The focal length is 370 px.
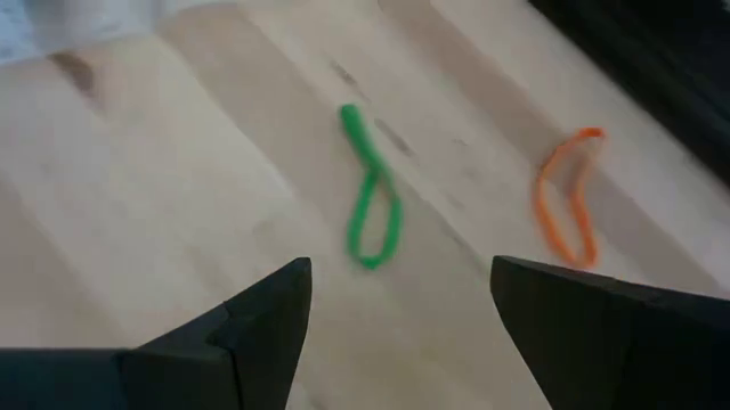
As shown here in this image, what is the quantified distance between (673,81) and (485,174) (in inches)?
4.94

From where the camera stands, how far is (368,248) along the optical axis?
165 millimetres

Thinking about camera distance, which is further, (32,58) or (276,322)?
(32,58)

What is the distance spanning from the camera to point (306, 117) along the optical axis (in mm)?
181

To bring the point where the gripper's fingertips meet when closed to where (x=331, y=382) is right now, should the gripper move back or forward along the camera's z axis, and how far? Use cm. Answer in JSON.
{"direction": "forward", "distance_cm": 3.9}

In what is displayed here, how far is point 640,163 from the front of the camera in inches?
7.95

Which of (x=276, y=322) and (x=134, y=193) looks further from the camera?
(x=134, y=193)

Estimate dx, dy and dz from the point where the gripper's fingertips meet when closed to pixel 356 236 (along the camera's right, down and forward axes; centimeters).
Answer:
(-1.5, -0.5, 5.7)

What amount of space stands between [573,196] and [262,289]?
6.60 inches

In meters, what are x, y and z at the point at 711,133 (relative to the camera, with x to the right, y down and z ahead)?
(0.189, -0.040, 0.201)

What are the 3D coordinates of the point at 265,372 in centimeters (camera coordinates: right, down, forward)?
(-2.0, 3.4, 7.4)

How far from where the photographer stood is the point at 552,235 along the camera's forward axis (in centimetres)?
18.0

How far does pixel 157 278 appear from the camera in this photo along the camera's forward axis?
150 mm

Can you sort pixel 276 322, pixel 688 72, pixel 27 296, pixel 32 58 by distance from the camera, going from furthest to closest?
pixel 688 72 > pixel 32 58 > pixel 27 296 > pixel 276 322

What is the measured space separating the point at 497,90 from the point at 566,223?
0.262 feet

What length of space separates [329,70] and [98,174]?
0.117 metres

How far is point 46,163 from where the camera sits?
15.7cm

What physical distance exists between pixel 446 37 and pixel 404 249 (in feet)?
0.414

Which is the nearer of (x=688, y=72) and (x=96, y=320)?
(x=96, y=320)

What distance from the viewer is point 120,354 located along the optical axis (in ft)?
0.129

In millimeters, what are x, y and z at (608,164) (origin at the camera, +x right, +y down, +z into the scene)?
(131, -23, 198)

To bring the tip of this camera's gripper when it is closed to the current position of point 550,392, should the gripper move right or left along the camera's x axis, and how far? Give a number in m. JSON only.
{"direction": "right", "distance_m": 0.027}

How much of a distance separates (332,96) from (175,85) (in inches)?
2.97

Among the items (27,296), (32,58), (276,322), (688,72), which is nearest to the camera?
(276,322)

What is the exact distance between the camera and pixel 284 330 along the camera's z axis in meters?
0.083

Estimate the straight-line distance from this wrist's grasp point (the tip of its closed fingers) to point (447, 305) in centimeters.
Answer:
6.5

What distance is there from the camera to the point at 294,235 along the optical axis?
16.3cm
